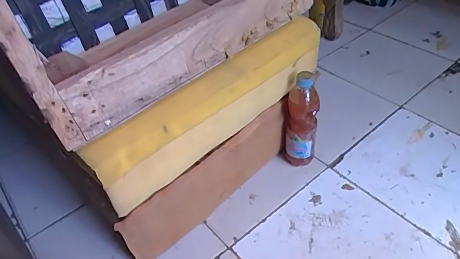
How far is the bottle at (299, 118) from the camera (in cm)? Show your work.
Edge pixels: (306, 70), (298, 165)
Physical size ≈ 20.5 cm
Apparent size = √((306 − 298)² + (165 − 70)²) = 95 px
Focal length ≈ 360 px
Depth = focal length × physical size / apparent size = 360 × 20.5 / 95 = 77.7 cm
